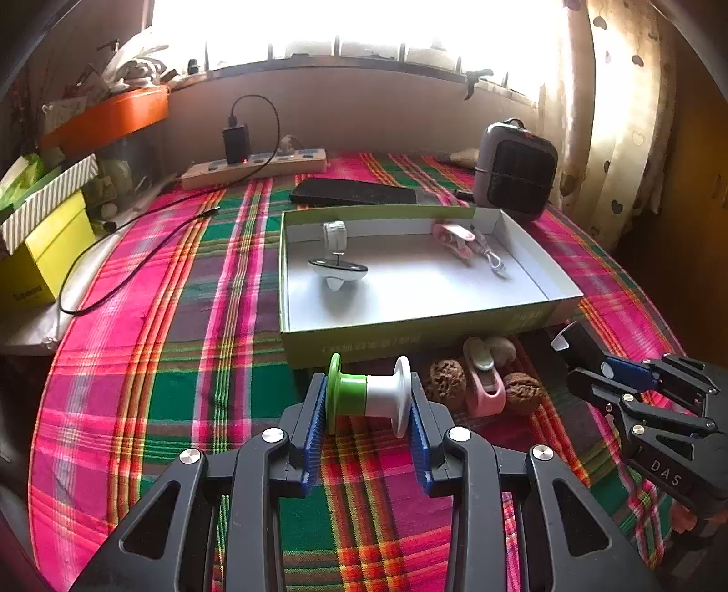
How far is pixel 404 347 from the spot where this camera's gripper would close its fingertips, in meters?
0.051

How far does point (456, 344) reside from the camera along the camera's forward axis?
0.185 m

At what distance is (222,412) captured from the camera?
14.6cm

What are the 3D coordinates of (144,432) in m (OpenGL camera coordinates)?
(-0.140, -0.078, -0.126)

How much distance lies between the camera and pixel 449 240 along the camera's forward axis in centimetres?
27.0

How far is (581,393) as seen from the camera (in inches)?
5.24

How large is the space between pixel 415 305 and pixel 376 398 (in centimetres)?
12.4

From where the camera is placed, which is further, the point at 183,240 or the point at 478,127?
the point at 478,127

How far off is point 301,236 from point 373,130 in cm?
42.1

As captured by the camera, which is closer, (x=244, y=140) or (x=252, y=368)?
(x=252, y=368)

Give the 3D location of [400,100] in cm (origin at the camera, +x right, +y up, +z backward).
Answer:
(7.8, 45.3, -48.3)

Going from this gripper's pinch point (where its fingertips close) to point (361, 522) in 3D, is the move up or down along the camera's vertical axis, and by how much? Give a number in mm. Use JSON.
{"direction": "down", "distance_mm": 71}

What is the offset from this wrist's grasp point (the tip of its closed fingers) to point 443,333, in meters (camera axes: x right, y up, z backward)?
(0.050, 0.020, -0.040)

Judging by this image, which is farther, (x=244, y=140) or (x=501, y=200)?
(x=244, y=140)

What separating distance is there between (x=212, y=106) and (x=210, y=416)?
59.5 cm

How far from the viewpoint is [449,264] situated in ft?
0.846

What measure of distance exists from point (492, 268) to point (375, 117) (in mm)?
457

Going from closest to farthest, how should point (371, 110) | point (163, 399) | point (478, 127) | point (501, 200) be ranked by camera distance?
point (163, 399) → point (501, 200) → point (371, 110) → point (478, 127)

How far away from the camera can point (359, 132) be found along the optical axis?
521 mm

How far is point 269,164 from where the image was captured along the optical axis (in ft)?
1.297

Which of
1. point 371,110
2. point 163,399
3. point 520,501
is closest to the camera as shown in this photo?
point 520,501

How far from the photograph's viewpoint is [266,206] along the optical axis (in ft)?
1.077

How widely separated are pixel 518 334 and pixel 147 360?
29.2cm

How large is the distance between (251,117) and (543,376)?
2.108 feet

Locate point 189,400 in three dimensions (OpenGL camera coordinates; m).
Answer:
(-0.111, -0.058, -0.147)

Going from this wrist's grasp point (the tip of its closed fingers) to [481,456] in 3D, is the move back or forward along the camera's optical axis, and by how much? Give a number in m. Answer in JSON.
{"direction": "back", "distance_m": 0.063}

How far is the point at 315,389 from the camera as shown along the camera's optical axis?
4.14 inches
